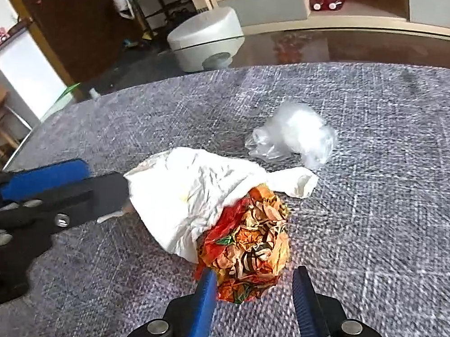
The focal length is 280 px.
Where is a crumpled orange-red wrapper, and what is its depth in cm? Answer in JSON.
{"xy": [248, 245], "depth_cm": 13.0}
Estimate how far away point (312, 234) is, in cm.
16.2
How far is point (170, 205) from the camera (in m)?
0.15
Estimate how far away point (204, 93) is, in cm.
29.4
